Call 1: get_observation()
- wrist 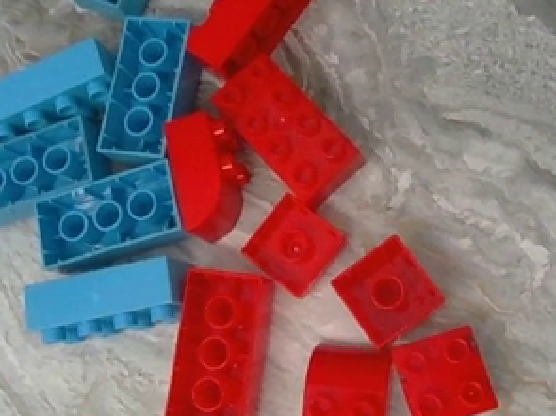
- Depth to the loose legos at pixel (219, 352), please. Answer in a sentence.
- Along the camera's viewing axis, the loose legos at pixel (219, 352) is 29.6 centimetres out.
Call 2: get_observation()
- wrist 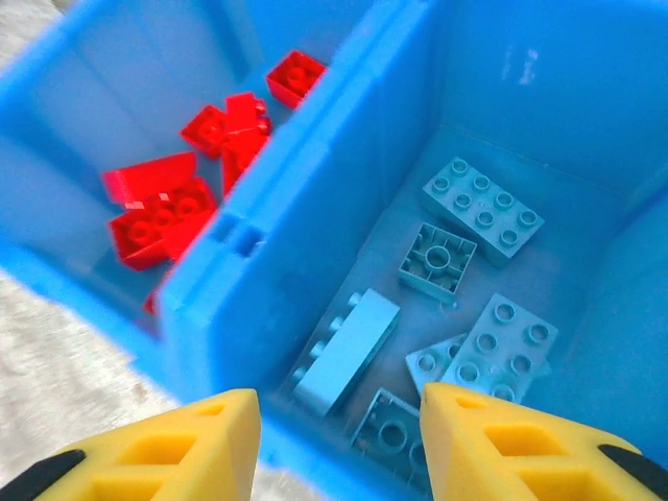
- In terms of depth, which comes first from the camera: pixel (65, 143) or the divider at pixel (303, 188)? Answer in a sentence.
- Looking at pixel (65, 143) and the divider at pixel (303, 188), the camera sits closer to the divider at pixel (303, 188).
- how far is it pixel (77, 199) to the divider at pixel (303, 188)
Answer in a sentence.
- Between pixel (77, 199) and the divider at pixel (303, 188), the distance is 16.5 centimetres.
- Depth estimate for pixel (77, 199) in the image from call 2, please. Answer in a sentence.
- The distance from the camera to pixel (77, 199) in the image from call 2 comes out to 23.5 centimetres.
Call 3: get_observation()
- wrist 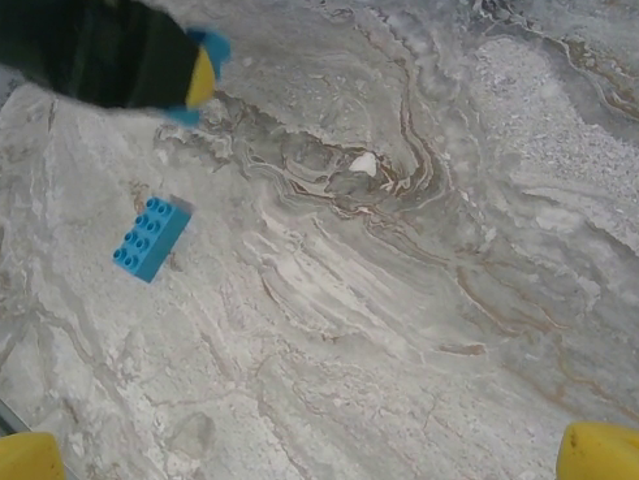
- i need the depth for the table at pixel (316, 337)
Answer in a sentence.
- The estimated depth of the table at pixel (316, 337) from the camera is 32.3 centimetres.
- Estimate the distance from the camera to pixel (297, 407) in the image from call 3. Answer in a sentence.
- The distance from the camera to pixel (297, 407) in the image from call 3 is 30.8 centimetres.
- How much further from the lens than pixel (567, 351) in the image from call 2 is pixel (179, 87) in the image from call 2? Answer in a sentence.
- The offset in depth of pixel (179, 87) in the image from call 2 relative to pixel (567, 351) in the image from call 2 is 5.3 centimetres.
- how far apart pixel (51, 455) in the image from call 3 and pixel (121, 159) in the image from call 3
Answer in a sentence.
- In the real scene, pixel (51, 455) in the image from call 3 and pixel (121, 159) in the image from call 3 are separated by 43.8 centimetres, point to point.
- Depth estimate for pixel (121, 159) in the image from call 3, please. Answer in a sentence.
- Pixel (121, 159) in the image from call 3 appears at a camera distance of 48.6 centimetres.
